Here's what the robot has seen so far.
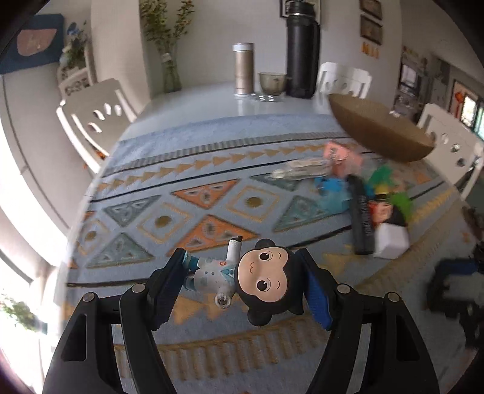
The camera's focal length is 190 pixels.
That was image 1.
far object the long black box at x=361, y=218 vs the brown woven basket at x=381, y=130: the brown woven basket
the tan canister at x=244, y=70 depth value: 492 mm
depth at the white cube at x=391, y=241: 124 mm
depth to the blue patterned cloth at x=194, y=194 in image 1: 210 mm
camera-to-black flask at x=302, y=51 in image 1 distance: 434 mm
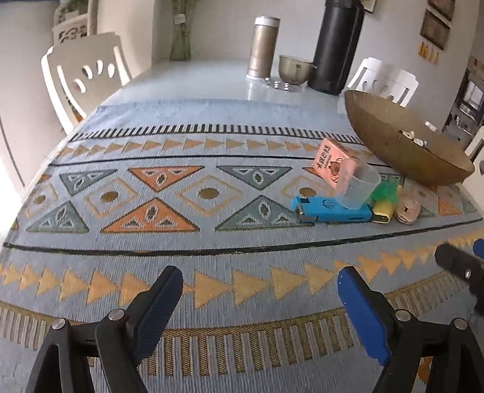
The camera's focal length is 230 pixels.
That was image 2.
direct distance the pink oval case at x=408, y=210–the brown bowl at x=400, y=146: 80 mm
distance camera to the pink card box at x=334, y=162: 224 mm
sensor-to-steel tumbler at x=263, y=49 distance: 522 mm
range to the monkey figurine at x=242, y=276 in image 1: 87 mm
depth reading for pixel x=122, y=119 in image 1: 559 mm
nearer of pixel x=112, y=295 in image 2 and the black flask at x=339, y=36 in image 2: pixel x=112, y=295 in image 2
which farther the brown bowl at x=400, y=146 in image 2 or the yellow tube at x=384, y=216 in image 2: the brown bowl
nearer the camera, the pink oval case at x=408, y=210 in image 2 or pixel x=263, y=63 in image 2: the pink oval case at x=408, y=210 in image 2
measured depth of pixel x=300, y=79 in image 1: 511 mm
